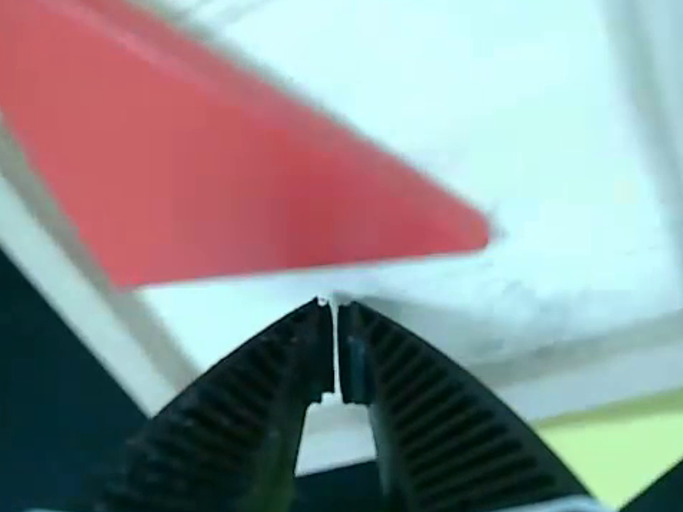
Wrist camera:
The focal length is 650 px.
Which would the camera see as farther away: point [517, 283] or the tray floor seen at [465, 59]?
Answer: Point [517, 283] is the more distant one.
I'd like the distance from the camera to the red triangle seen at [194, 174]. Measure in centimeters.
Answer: Around 11.2 centimeters.
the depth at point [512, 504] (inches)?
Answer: Estimated at 3.3 inches.
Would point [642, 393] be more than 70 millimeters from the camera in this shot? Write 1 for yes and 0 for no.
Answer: 1
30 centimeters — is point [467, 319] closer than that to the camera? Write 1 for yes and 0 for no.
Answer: 1
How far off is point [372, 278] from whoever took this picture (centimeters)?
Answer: Approximately 12.4 centimeters.
